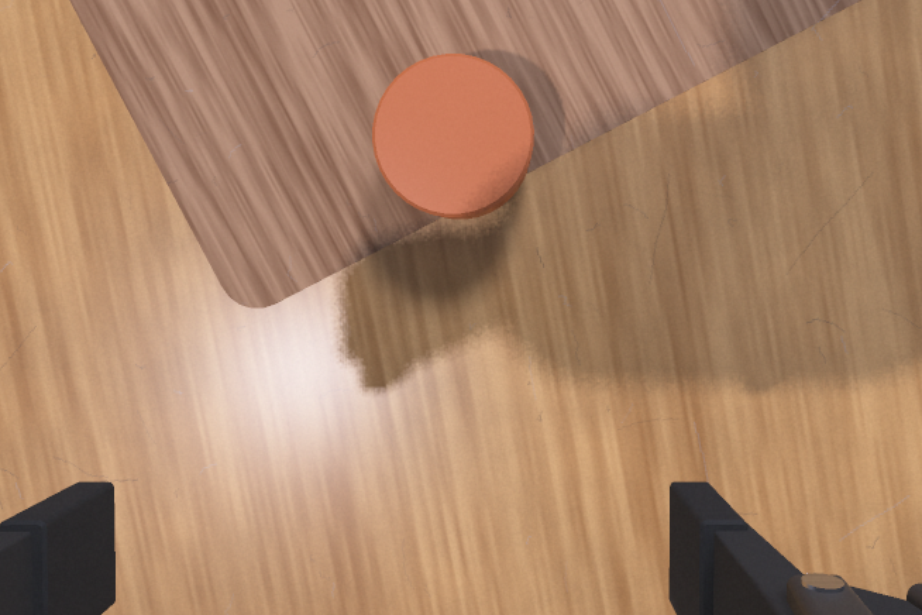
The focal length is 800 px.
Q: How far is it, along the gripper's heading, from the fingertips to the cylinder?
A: 7.1 cm
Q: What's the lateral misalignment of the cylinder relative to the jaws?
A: 0.7 cm right
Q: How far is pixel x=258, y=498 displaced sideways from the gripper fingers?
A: 5.5 cm left
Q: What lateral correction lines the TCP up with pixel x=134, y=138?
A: 9.1 cm left
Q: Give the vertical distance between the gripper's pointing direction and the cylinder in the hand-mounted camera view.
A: 8.2 cm up
